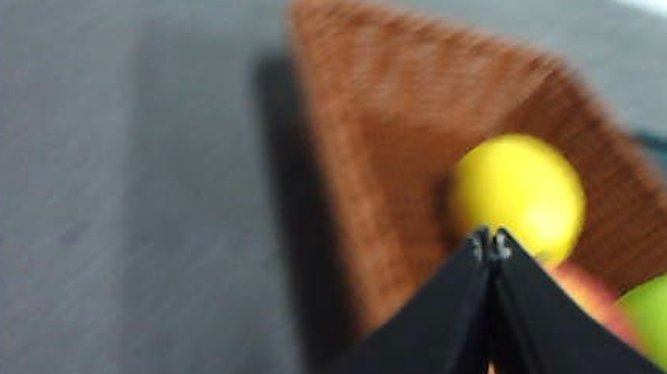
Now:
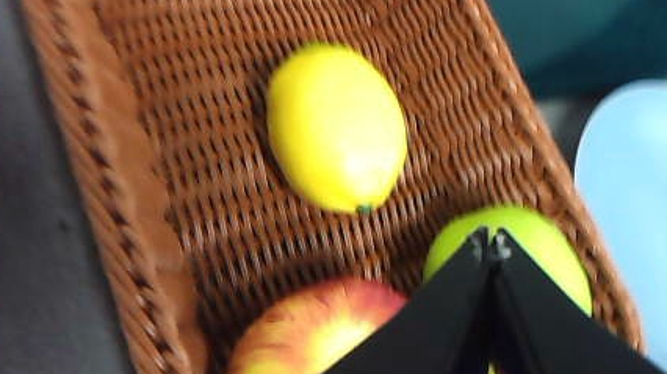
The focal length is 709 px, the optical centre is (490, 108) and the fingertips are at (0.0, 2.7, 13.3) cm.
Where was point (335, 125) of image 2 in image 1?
[518, 183]
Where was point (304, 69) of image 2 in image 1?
[490, 150]
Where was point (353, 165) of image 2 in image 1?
[533, 215]
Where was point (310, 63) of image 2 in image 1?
[495, 147]
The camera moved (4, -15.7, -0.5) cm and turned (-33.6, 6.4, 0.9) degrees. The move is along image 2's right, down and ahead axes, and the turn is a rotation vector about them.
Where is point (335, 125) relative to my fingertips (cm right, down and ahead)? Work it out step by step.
Match in image 1: (518, 183)
Lens distortion: small
With the camera's turn undone = (518, 183) rotated by (33.6, -6.4, -0.9) degrees = (432, -263)
Disparity in y = -263 - 125 = -388 px
Pixels from centre = -263 - 108 = -371 px
Depth = (focal length × move down - pixels from centre × move ahead) / disparity = (709 × (-15.7) - (-371) × (-0.5)) / (-388) = (-11131.3 - 185.5) / (-388) = -11316.8 / (-388) = 29.2 cm
Right of the camera = (x - centre x) × depth / focal length = (335 - 490) × 29.2 / 709 = -6.4 cm
Down from the camera = (y - centre y) × depth / focal length = (125 - 108) × 29.2 / 709 = 0.7 cm
From the fingertips = (right, down, depth) - fingertips = (-6.4, 0.7, 29.2) - (0.0, 2.7, 13.3) = (-6.4, -2.0, 15.9) cm
Between the fingers? no
